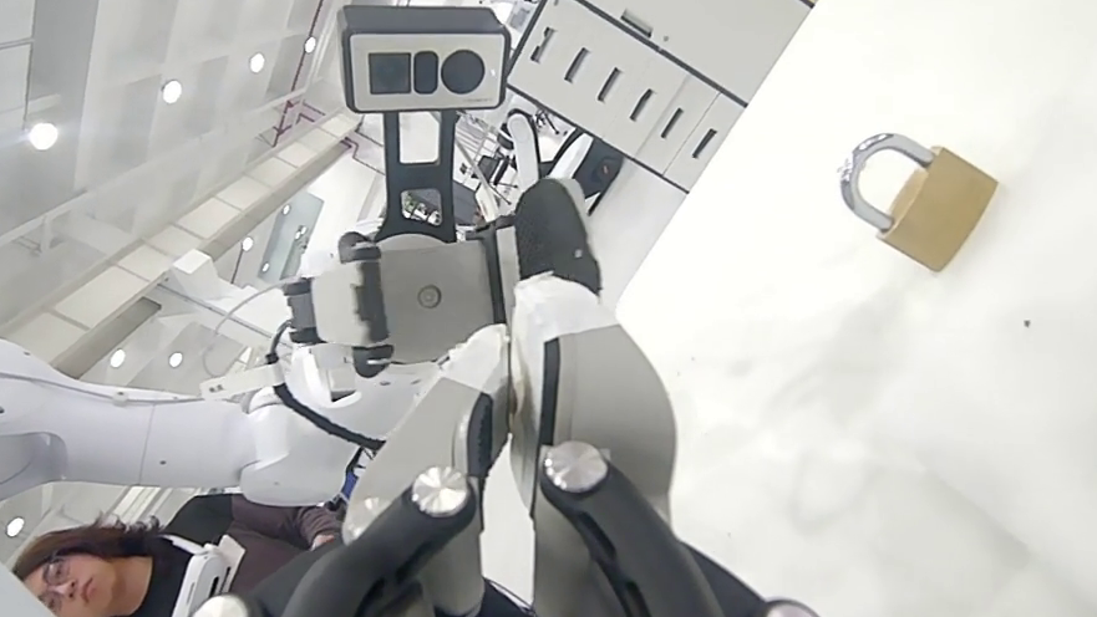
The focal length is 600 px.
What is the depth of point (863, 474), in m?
0.25
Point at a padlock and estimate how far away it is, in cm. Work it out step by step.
Position in the image: (943, 200)
Edges: (882, 239), (940, 147)
Apparent size = sqrt((940 - 882)**2 + (239 - 147)**2) = 109 px
Actual size ~ 4.3 cm
Distance = focal length * actual size / apparent size = 600 * 4.3 / 109 = 23.7 cm
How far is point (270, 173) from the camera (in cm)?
612.3
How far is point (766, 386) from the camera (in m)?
0.34
